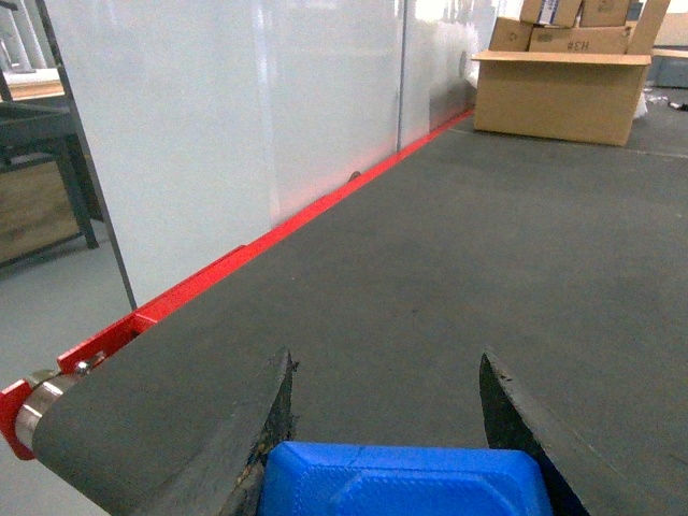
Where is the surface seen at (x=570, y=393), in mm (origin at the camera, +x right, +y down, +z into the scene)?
(210, 124, 415)

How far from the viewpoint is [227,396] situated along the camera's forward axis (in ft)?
1.38

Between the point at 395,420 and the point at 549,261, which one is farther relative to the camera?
the point at 549,261

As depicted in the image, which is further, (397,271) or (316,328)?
(397,271)

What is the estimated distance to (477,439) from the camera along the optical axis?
36.9 centimetres

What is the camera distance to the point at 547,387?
42.2cm

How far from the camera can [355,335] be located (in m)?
0.50

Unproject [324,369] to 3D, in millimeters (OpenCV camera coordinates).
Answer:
(-30, 108, 450)

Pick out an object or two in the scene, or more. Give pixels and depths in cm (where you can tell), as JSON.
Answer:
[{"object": "red rail", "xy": [324, 205], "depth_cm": 85.6}, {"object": "cardboard box", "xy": [559, 90]}]

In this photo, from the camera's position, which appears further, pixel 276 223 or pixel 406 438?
pixel 276 223

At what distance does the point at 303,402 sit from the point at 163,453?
0.13 metres

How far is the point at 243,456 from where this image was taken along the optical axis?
0.07 metres

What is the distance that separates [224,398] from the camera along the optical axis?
41.8 cm

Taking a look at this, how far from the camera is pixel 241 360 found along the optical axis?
46.4 centimetres

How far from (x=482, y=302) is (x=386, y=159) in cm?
69.8

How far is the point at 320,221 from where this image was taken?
78.3cm

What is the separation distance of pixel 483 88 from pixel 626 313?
39.59 inches

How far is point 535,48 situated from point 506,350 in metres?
1.13
